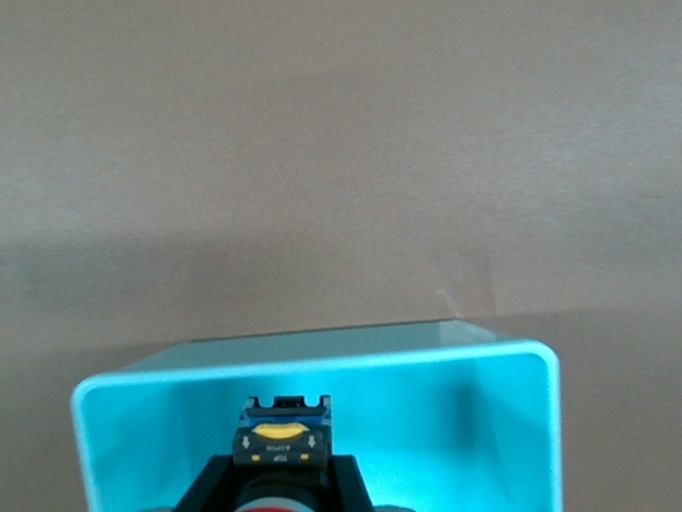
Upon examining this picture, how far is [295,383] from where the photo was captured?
22.0 centimetres

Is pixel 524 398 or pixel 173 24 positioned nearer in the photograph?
pixel 524 398

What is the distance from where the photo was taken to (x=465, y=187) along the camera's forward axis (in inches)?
8.57

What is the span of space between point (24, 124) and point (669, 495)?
0.319 m

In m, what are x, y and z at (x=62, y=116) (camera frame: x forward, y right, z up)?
(0.210, -0.114, 0.057)

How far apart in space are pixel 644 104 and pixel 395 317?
13.1 cm

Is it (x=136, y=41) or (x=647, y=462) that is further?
(x=647, y=462)

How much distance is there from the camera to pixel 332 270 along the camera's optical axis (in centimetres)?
21.8

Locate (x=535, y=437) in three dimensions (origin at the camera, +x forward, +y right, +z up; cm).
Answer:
(16.2, 6.1, -5.7)

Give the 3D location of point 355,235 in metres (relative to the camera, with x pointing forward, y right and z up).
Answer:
(0.217, 0.006, 0.008)

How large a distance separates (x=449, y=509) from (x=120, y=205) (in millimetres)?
194

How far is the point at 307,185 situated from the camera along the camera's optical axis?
0.215 meters

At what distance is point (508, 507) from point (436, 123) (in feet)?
0.490

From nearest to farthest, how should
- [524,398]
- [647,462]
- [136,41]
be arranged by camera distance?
1. [524,398]
2. [136,41]
3. [647,462]

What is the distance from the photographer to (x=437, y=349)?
15.8 cm

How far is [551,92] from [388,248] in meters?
0.090

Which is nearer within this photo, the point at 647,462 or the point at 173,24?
the point at 173,24

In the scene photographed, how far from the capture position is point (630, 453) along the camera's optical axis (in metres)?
0.229

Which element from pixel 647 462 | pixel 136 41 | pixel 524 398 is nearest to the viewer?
pixel 524 398

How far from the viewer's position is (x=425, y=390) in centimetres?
22.3

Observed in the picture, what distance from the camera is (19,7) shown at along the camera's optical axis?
0.206 metres

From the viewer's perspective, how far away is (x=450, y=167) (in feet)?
0.711

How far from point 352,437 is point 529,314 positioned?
92mm
